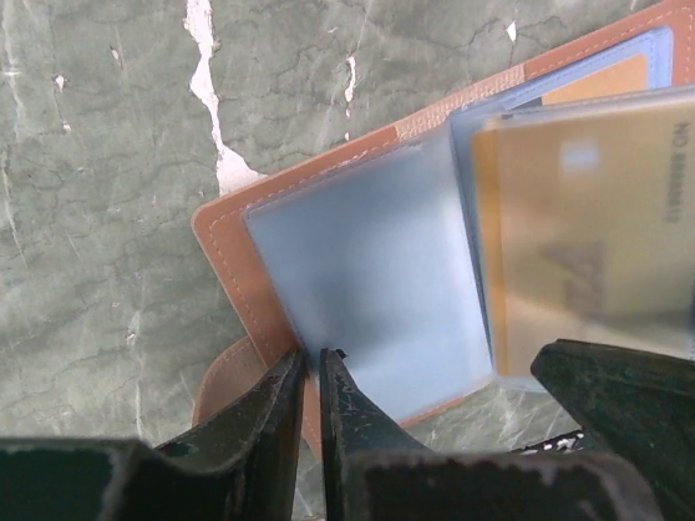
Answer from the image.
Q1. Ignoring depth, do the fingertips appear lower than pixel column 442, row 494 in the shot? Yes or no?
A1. No.

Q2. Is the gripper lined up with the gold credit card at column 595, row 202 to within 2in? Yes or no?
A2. No.

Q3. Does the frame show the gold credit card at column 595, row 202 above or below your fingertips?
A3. Above.

